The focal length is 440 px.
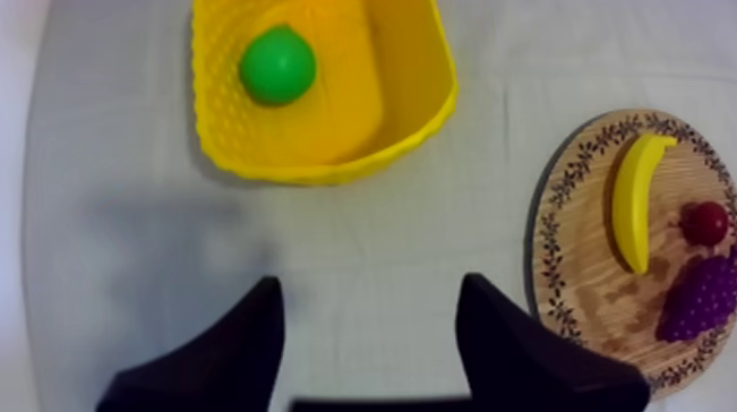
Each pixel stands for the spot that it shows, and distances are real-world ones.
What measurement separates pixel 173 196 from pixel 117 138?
95 mm

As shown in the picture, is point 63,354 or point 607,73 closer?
point 63,354

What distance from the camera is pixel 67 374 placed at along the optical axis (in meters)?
0.367

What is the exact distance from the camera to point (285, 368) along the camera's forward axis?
1.263 ft

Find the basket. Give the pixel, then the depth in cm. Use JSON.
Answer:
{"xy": [431, 101], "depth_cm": 33.0}

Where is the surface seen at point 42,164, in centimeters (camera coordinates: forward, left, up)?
(39.2, 36.8, 4.8)

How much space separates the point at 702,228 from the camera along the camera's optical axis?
0.382 m

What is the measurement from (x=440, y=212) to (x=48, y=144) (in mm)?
438

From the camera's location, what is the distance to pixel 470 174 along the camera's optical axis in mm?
416

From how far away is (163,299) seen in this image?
0.385m

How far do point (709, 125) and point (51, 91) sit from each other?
31.88 inches

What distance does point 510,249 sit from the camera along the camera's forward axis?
40.7 centimetres

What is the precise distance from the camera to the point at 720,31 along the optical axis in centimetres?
45.0

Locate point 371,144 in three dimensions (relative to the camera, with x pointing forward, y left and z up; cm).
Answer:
(41.0, -0.3, 5.8)

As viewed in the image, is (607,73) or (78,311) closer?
(78,311)

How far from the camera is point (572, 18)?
44.3 cm

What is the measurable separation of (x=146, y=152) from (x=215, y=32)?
0.149 metres
